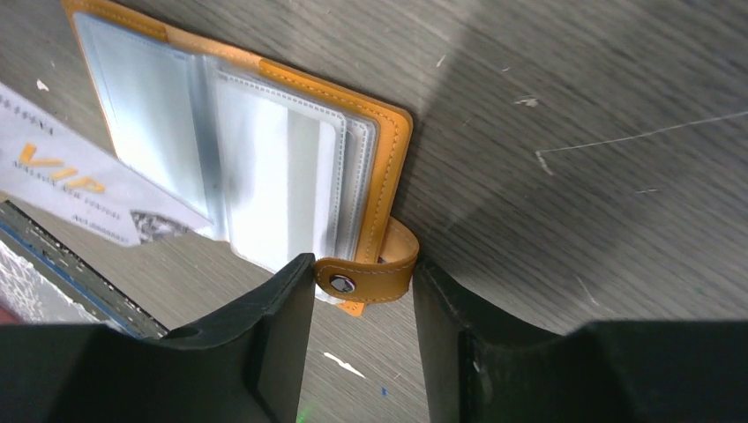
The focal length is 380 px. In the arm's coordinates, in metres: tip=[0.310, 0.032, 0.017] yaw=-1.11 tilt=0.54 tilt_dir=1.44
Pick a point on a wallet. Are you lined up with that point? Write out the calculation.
Wallet: at (273, 147)
Where the gripper would land: (361, 262)
Gap right in the image: about -0.035 m
Gap up in the image: about 0.041 m
Image right, in the arm's axes = (cos(yaw), sin(yaw)) = (cos(-1.11), sin(-1.11)) = (0.445, -0.896)
Image up, in the arm's axes = (-sin(yaw), cos(yaw)) = (0.896, 0.445)
Move = gap right * image right + gap up * image up = -0.035 * (0.445, -0.896) + 0.041 * (0.896, 0.445) = (0.021, 0.050) m
New position = tip + move = (0.310, 0.032) + (0.021, 0.050) = (0.331, 0.082) m
Length of the move = sqrt(0.021^2 + 0.050^2) = 0.054 m
Lined up (within 0.02 m)? 0.054 >= 0.02, so no
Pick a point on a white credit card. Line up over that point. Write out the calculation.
White credit card: at (63, 175)
Where the gripper would land: (361, 262)
Gap right in the image: about -0.090 m
Gap up in the image: about 0.038 m
Image right, in the arm's axes = (cos(yaw), sin(yaw)) = (cos(-1.11), sin(-1.11)) = (0.445, -0.896)
Image up, in the arm's axes = (-sin(yaw), cos(yaw)) = (0.896, 0.445)
Move = gap right * image right + gap up * image up = -0.090 * (0.445, -0.896) + 0.038 * (0.896, 0.445) = (-0.006, 0.098) m
New position = tip + move = (0.310, 0.032) + (-0.006, 0.098) = (0.304, 0.130) m
Length of the move = sqrt((-0.006)^2 + 0.098^2) = 0.098 m
Already lined up (within 0.02 m)? 0.098 >= 0.02, so no
